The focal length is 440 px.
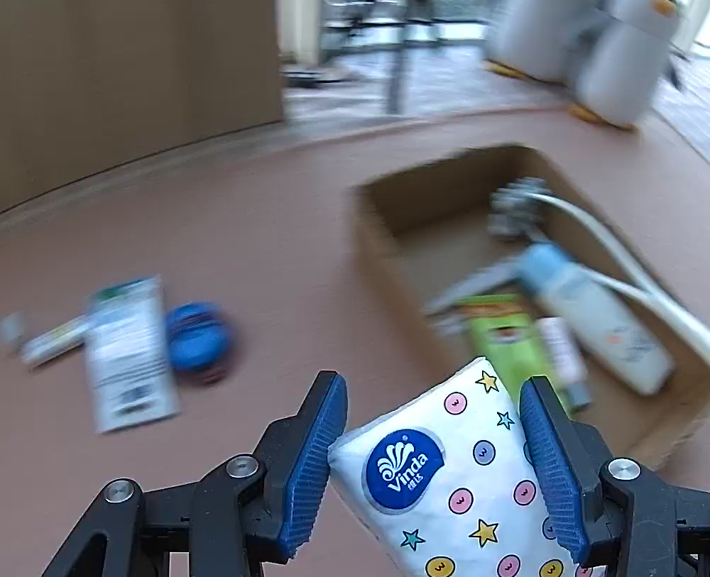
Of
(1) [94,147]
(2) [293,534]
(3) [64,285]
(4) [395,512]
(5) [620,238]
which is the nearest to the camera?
(2) [293,534]

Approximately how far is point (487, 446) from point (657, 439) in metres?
0.22

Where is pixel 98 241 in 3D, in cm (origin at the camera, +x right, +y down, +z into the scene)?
(-24.1, -3.9, 35.5)

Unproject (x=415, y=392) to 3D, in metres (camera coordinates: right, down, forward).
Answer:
(0.040, 0.071, 0.292)

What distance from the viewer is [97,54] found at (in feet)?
1.05

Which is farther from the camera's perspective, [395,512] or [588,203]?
[588,203]

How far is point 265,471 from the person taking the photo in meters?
0.09

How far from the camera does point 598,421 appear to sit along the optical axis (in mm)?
274

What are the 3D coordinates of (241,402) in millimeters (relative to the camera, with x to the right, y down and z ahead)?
(-79, 77, 285)

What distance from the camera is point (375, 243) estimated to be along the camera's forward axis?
29.9 cm

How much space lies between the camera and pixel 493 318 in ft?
1.02

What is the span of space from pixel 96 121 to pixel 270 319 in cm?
28.1

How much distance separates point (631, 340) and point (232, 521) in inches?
12.06

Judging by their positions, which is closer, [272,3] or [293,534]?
[293,534]

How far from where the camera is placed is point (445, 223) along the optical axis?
0.37 m

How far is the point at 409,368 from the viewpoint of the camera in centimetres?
30.1

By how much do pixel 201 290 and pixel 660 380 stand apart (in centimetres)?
36.1

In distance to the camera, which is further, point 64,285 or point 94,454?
point 64,285

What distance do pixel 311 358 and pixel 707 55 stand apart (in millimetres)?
1285

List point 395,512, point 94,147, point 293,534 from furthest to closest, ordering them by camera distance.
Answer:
1. point 94,147
2. point 395,512
3. point 293,534

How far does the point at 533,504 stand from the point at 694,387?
26.1 cm

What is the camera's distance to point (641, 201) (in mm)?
409

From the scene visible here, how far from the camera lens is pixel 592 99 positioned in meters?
0.46
